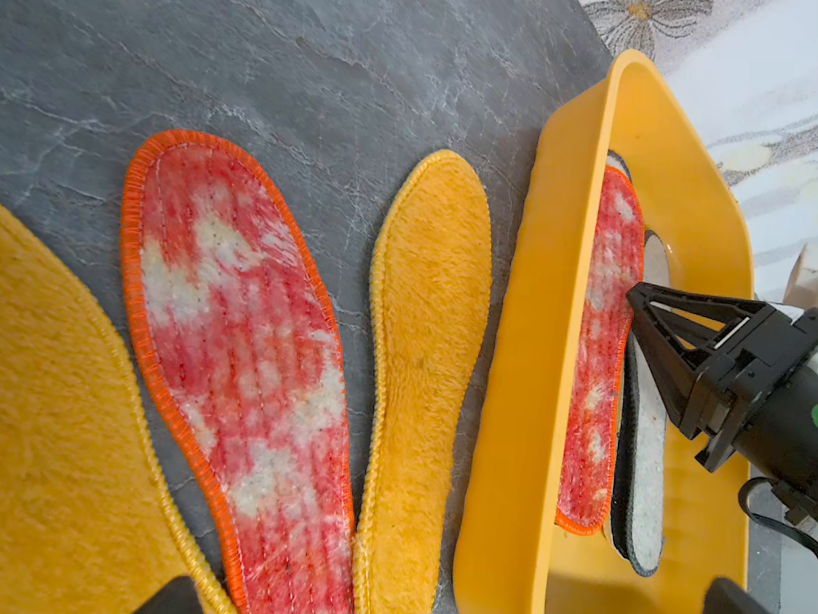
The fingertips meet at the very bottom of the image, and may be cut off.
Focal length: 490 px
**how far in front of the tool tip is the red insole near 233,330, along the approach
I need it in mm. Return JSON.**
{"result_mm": 101}

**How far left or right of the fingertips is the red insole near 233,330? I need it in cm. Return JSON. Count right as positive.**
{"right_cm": -8.4}

